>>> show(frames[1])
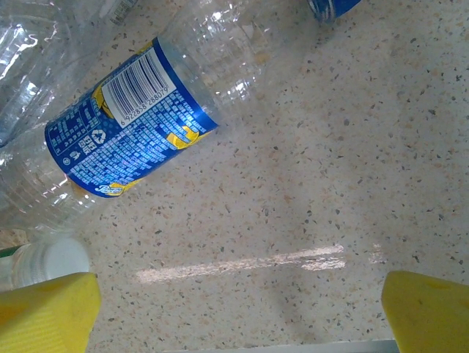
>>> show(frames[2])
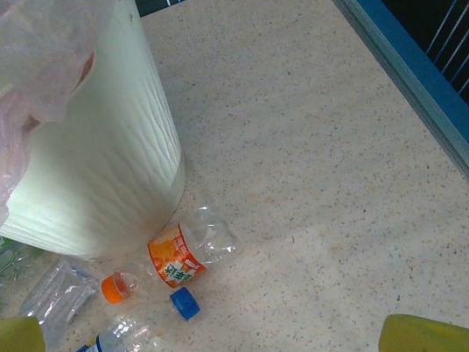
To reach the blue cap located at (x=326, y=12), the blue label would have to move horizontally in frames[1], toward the right.
